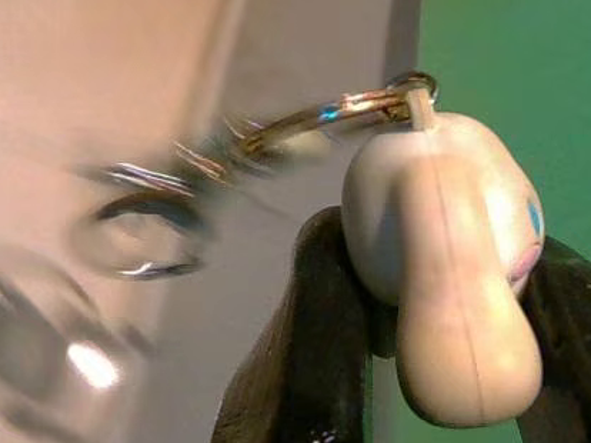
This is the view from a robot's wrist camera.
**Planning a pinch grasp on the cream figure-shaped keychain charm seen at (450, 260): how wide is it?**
2.3 cm

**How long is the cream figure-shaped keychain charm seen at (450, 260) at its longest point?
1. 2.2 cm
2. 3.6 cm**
2

